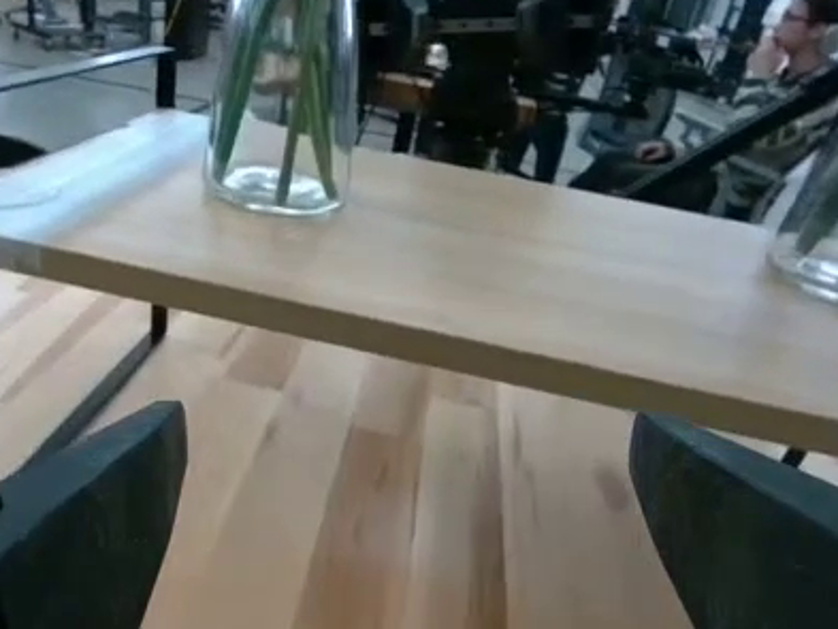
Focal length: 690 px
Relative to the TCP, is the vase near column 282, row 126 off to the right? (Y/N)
N

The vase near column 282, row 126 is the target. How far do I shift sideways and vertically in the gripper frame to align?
Left: 3.9cm, then up: 3.6cm

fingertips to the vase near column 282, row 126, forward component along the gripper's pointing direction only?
Around 17.3cm

